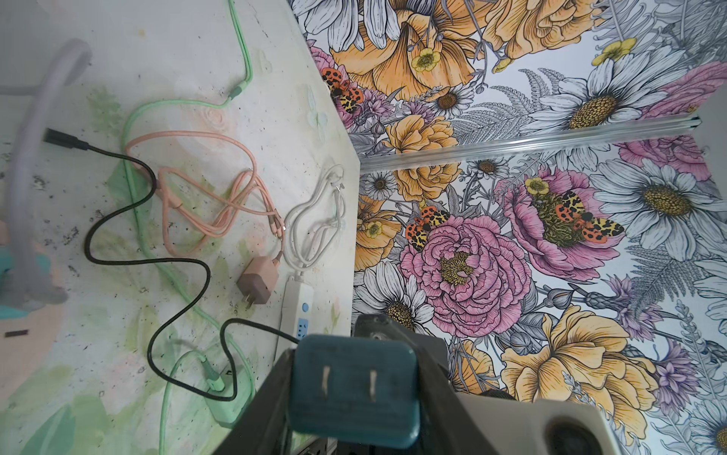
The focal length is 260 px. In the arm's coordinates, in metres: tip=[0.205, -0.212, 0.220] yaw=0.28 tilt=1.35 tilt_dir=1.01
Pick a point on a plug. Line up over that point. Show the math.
Plug: pixel (354, 388)
Going straight down, the gripper lands at: (15, 338)
Error right in the image ≈ -0.017 m (measured in the arm's xy plane; from this camera angle, the point appears right of the landing spot)
Error up in the image ≈ 0.000 m
Image right, in the arm's axes = (cos(yaw), sin(yaw)) = (cos(0.28), sin(0.28)) = (0.961, 0.276)
Image up, in the arm's axes = (-sin(yaw), cos(yaw)) = (-0.276, 0.961)
Move = error right × image right + error up × image up = -0.017 × (0.961, 0.276) + 0.000 × (-0.276, 0.961) = (-0.016, -0.005) m
Goal = tip + move = (0.205, -0.212) + (-0.016, -0.005) = (0.189, -0.217) m
Distance to move = √((-0.016)² + (-0.005)²) = 0.017 m
Lined up to begin with (within 0.02 m)? 0.017 < 0.02, so yes
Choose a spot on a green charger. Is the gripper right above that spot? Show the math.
Green charger: pixel (224, 412)
Going straight down, the gripper lands at: (15, 338)
Error right in the image ≈ 0.154 m
Error up in the image ≈ -0.090 m
Image right, in the arm's axes = (cos(yaw), sin(yaw)) = (cos(0.28), sin(0.28)) = (0.961, 0.276)
Image up, in the arm's axes = (-sin(yaw), cos(yaw)) = (-0.276, 0.961)
Move = error right × image right + error up × image up = 0.154 × (0.961, 0.276) + (-0.090) × (-0.276, 0.961) = (0.173, -0.044) m
Goal = tip + move = (0.205, -0.212) + (0.173, -0.044) = (0.378, -0.256) m
Distance to move = √(0.173² + (-0.044)²) = 0.179 m
Lined up (within 0.02 m)? 0.179 ≥ 0.02, so no
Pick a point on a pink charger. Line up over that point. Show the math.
Pink charger: pixel (256, 281)
Going straight down, the gripper lands at: (15, 338)
Error right in the image ≈ 0.180 m
Error up in the image ≈ 0.035 m
Image right, in the arm's axes = (cos(yaw), sin(yaw)) = (cos(0.28), sin(0.28)) = (0.961, 0.276)
Image up, in the arm's axes = (-sin(yaw), cos(yaw)) = (-0.276, 0.961)
Move = error right × image right + error up × image up = 0.180 × (0.961, 0.276) + 0.035 × (-0.276, 0.961) = (0.163, 0.083) m
Goal = tip + move = (0.205, -0.212) + (0.163, 0.083) = (0.368, -0.129) m
Distance to move = √(0.163² + 0.083²) = 0.183 m
Lined up to begin with (within 0.02 m)? 0.183 ≥ 0.02, so no
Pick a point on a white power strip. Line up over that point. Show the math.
White power strip: pixel (299, 306)
Going straight down, the gripper lands at: (15, 338)
Error right in the image ≈ 0.285 m
Error up in the image ≈ 0.001 m
Image right, in the arm's axes = (cos(yaw), sin(yaw)) = (cos(0.28), sin(0.28)) = (0.961, 0.276)
Image up, in the arm's axes = (-sin(yaw), cos(yaw)) = (-0.276, 0.961)
Move = error right × image right + error up × image up = 0.285 × (0.961, 0.276) + 0.001 × (-0.276, 0.961) = (0.274, 0.080) m
Goal = tip + move = (0.205, -0.212) + (0.274, 0.080) = (0.479, -0.132) m
Distance to move = √(0.274² + 0.080²) = 0.285 m
Lined up to begin with (within 0.02 m)? 0.285 ≥ 0.02, so no
